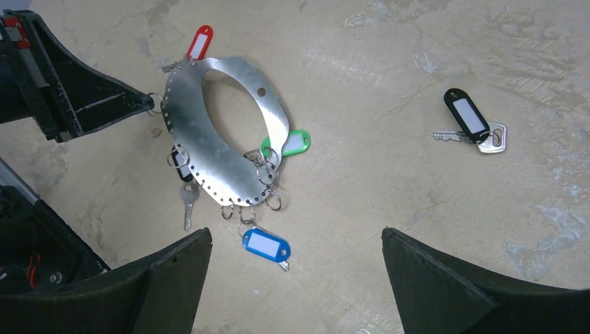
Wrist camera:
**If they were matching objects, which would take up more pixels in this wrist-camera shot, the black-tagged key near [472, 122] or the red tag near [203, 36]?**
the black-tagged key

**Would it be false to say the red tag near [203, 36] is to the left of the black-tagged key near [472, 122] from the camera's view?**
no

**Which side of the frame, left or right, would you cut away to lose the green-tagged key near [298, 144] while keeping the red tag near [203, 36]?**
right

**If the gripper moved a little to the right in this view, would it get closer to the black-tagged key near [472, 122]?**
yes

**Would a camera move just long enough to touch the black-tagged key near [472, 122] be too short to touch the red tag near [203, 36]?**
yes

